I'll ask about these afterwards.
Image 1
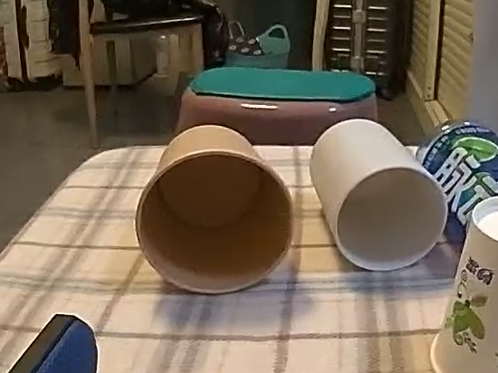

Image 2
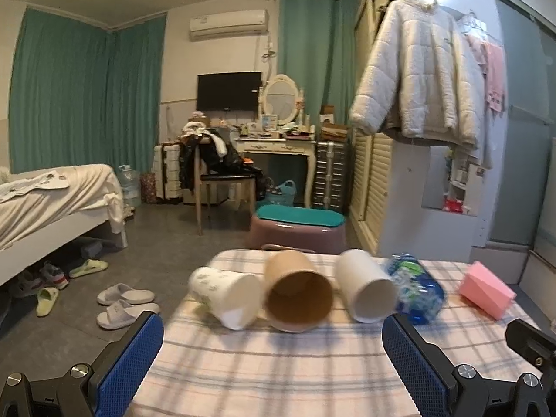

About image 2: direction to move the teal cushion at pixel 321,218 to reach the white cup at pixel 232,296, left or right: left
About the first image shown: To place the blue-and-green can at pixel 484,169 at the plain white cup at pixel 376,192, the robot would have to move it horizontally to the left in the image.
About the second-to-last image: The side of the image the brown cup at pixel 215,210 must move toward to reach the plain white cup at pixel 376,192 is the right.
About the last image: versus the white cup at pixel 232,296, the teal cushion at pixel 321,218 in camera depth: farther
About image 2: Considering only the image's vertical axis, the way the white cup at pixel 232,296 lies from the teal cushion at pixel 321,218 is down.
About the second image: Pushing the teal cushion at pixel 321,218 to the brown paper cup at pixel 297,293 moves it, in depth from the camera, closer
